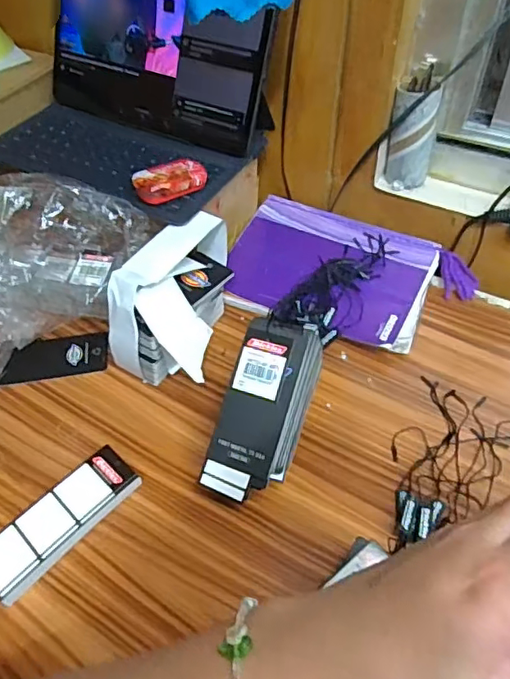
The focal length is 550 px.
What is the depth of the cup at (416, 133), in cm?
54.4
